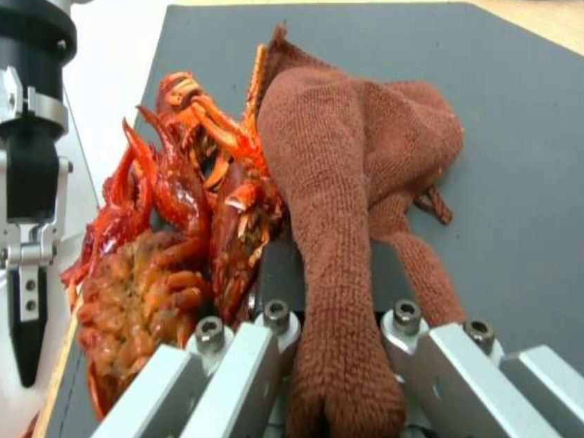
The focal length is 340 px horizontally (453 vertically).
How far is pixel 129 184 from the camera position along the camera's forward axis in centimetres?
14.4

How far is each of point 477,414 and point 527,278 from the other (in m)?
0.094

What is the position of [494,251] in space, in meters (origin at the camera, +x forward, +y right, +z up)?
(0.144, 0.087, -0.011)

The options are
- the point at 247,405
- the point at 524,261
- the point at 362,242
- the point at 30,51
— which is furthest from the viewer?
the point at 30,51

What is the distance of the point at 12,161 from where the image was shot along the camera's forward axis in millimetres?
208

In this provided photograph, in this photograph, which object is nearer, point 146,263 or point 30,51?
point 146,263

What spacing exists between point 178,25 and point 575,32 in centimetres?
42.9

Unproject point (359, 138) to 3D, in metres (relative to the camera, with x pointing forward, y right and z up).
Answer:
(0.130, 0.026, 0.023)

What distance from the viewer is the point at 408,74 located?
10.54 inches

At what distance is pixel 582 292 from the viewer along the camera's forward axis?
0.129m

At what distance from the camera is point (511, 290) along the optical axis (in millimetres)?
131

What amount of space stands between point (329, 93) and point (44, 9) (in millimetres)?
208

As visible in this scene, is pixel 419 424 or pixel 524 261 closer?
pixel 419 424

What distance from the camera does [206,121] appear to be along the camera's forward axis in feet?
0.513

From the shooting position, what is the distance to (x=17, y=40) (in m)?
0.219

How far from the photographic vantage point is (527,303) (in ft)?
0.416

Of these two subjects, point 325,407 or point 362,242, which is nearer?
point 325,407

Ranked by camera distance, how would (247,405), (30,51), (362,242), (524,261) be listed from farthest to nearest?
(30,51), (524,261), (362,242), (247,405)

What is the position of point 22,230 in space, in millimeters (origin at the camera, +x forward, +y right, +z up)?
(219, -175, -6)

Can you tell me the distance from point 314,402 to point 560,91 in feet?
0.954

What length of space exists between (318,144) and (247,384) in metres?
0.070

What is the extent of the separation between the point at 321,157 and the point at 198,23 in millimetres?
286

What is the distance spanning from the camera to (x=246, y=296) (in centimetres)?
12.1
